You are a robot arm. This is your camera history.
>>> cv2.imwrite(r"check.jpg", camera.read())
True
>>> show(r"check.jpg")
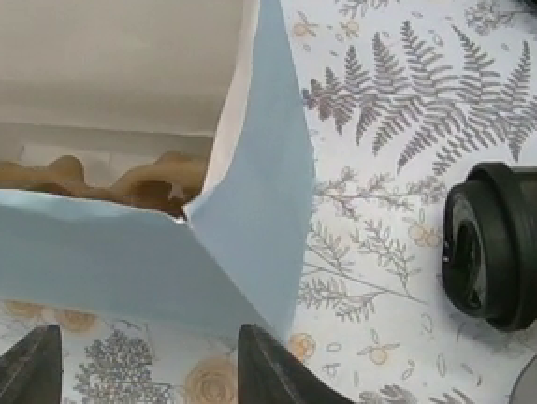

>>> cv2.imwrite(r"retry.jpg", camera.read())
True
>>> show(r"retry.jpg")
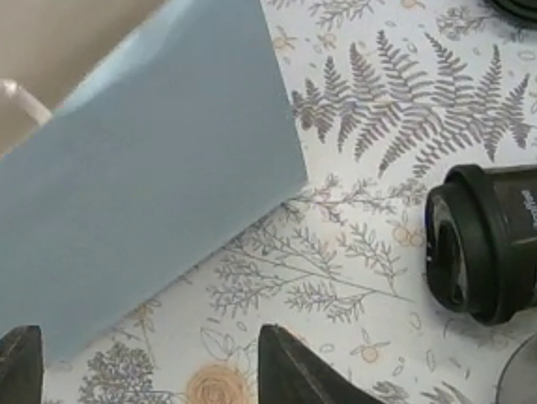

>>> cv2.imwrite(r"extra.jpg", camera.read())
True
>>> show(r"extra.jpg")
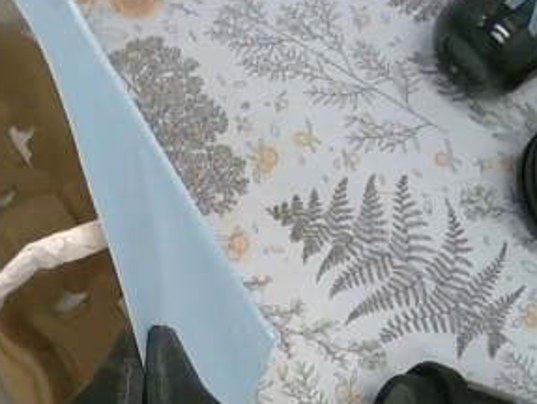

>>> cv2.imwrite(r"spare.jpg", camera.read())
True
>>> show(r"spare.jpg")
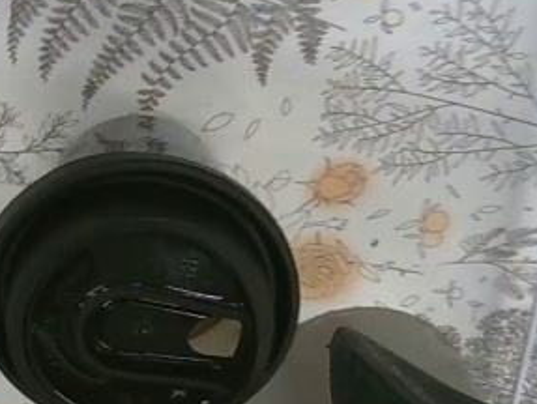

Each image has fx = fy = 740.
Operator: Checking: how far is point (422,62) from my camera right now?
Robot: Roughly 0.288 meters.
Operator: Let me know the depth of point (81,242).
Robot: I'd estimate 0.176 meters.
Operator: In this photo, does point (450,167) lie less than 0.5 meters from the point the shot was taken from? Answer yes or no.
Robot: Yes
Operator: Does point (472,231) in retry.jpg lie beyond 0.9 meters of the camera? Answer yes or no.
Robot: No
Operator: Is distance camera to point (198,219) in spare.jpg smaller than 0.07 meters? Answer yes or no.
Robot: No
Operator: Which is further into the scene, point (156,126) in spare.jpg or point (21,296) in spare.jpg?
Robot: Point (156,126) in spare.jpg lies farther out.
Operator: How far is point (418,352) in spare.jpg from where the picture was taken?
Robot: About 0.311 meters from the camera.
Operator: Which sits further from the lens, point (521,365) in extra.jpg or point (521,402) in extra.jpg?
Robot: Point (521,365) in extra.jpg is further away.
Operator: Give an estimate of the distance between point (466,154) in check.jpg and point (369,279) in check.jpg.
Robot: Somewhere around 0.096 meters.
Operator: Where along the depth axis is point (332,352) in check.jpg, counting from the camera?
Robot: It's about 0.441 meters away.
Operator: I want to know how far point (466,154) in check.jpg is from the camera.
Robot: Depth: 0.468 meters.
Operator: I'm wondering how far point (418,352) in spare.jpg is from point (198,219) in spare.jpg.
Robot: My estimate is 0.162 meters.
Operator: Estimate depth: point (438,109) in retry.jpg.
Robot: That's 0.494 meters.
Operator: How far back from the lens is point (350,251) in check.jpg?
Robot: The camera is 0.458 meters from point (350,251) in check.jpg.
